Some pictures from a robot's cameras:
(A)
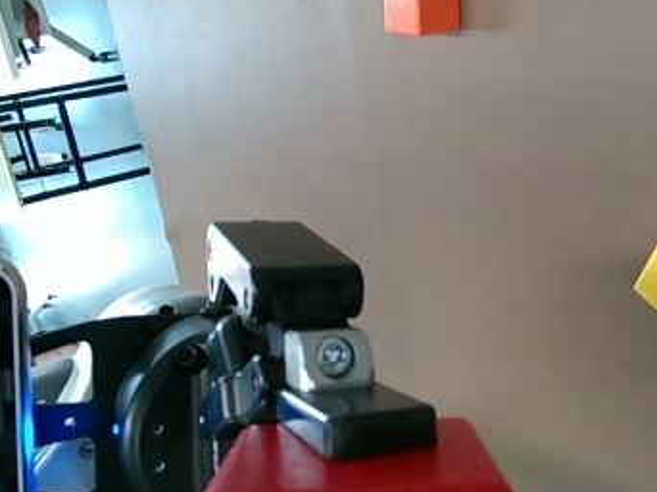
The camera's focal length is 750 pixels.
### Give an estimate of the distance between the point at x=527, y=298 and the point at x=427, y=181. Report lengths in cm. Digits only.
16.8

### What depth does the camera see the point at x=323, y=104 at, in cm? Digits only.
91.2

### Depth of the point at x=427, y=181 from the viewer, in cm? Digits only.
78.0

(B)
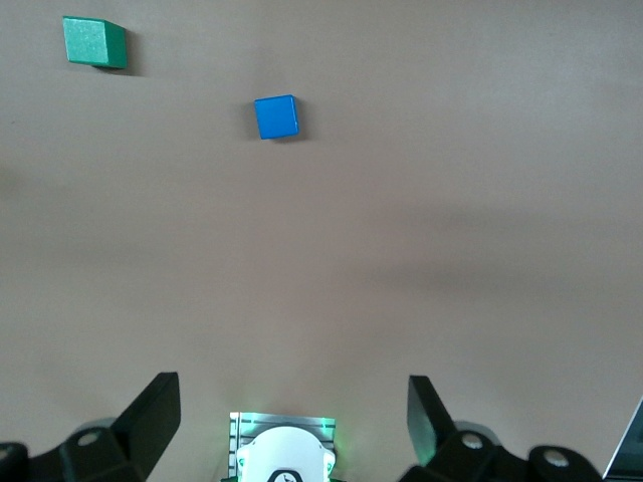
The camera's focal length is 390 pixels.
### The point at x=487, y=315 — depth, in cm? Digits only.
66.3

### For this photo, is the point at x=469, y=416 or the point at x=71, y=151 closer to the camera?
point at x=71, y=151

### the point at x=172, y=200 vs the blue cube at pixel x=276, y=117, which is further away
point at x=172, y=200

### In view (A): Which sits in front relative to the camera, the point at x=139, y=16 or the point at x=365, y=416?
point at x=365, y=416

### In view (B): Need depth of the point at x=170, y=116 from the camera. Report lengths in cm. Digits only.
53.6

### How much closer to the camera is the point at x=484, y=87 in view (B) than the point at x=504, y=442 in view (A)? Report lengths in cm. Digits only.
25.9

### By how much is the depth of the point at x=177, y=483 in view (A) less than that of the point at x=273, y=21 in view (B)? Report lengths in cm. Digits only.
26.2

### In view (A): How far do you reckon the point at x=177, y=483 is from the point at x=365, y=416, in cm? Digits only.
12.6

